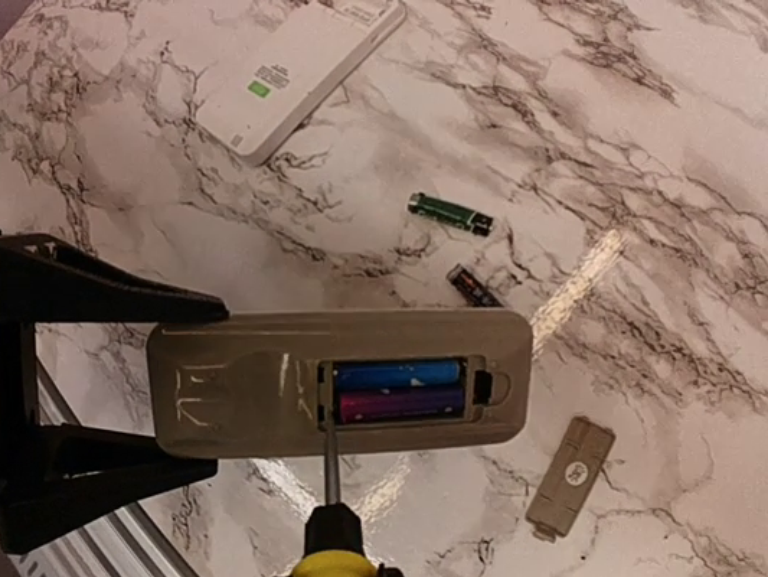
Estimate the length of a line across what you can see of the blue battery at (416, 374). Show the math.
Physical span ~ 4.1 cm
Edges: (335, 378), (460, 372)
Span in pixels = sqrt((460 - 335)**2 + (378 - 372)**2) = 125 px
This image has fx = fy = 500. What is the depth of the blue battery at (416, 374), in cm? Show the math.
Depth = focal length * physical span / span in pixels = 500 * 4.1 / 125 = 16.4 cm
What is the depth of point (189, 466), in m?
0.160
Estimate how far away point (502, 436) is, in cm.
16.3
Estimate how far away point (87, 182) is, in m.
0.312
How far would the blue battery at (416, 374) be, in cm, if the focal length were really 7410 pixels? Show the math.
Depth = focal length * physical span / span in pixels = 7410 * 4.1 / 125 = 243.0 cm
